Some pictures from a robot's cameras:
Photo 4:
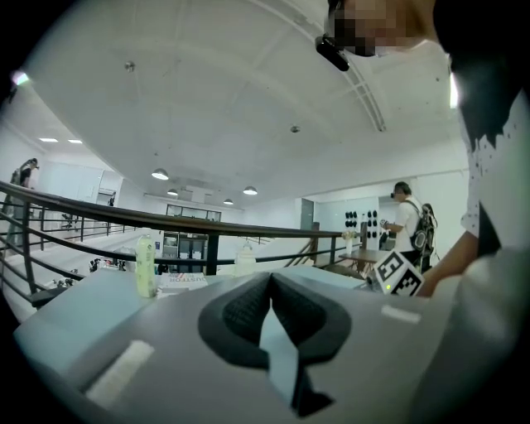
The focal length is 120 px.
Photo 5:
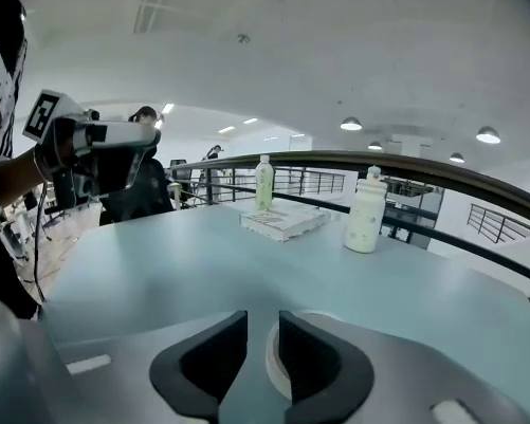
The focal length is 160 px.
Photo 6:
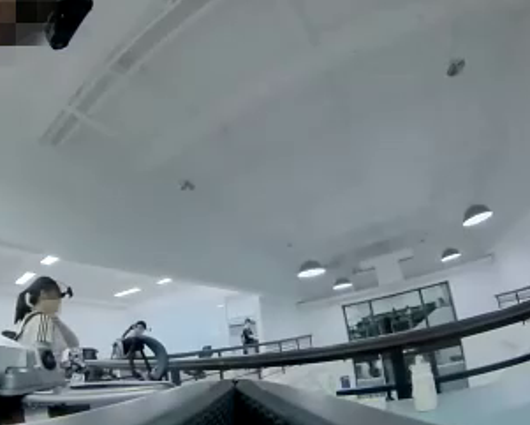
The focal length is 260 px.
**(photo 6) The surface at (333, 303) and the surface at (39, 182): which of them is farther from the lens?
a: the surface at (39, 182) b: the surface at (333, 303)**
b

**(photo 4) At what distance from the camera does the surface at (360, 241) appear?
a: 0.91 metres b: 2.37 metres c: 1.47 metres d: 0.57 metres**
b

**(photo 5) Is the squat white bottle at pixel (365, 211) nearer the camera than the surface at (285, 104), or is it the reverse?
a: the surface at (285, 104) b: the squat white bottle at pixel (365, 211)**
b

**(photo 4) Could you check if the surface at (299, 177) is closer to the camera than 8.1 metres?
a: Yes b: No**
a

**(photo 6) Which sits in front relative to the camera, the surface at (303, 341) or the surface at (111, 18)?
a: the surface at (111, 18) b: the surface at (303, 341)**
a

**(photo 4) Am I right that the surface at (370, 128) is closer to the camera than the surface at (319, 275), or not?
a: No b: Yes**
a

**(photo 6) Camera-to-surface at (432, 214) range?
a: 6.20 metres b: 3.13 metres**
a

